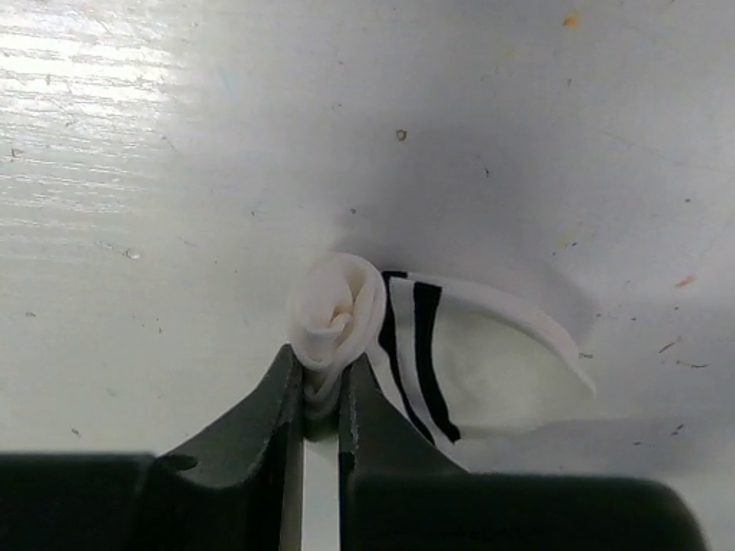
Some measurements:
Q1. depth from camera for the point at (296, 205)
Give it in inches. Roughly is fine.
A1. 6

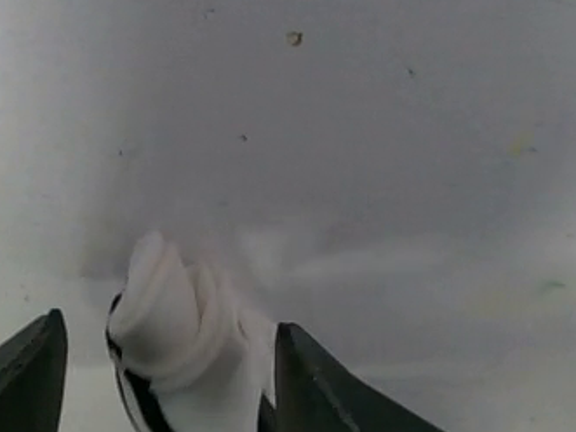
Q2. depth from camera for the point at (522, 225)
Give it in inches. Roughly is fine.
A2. 7

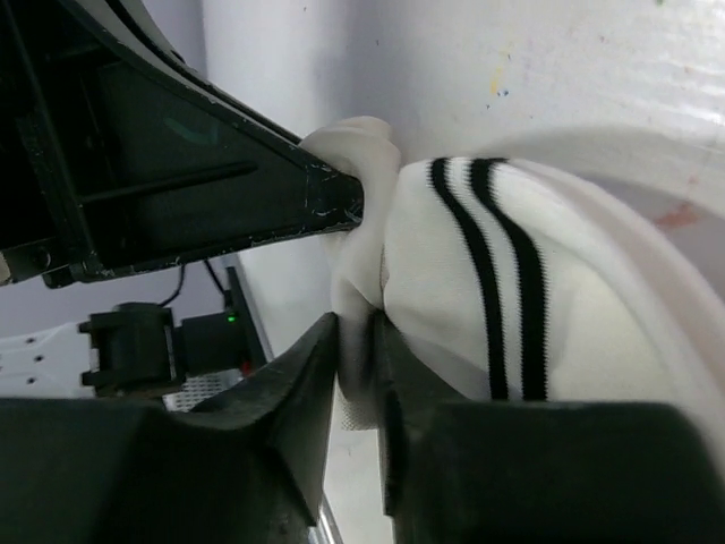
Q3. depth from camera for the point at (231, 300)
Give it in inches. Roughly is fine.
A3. 20

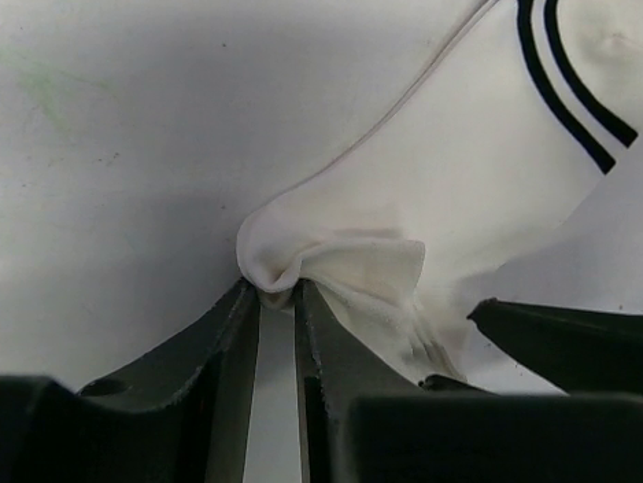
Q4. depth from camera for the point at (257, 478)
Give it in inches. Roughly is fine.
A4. 7

